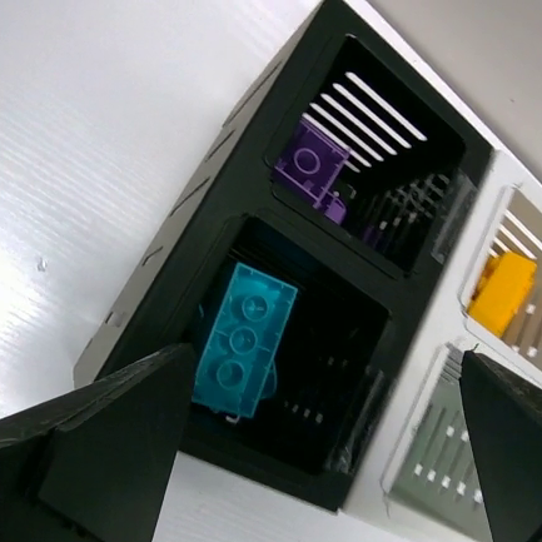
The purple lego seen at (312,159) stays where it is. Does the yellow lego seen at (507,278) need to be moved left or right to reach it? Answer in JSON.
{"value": "left"}
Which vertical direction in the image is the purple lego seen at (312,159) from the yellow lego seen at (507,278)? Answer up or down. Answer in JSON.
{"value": "up"}
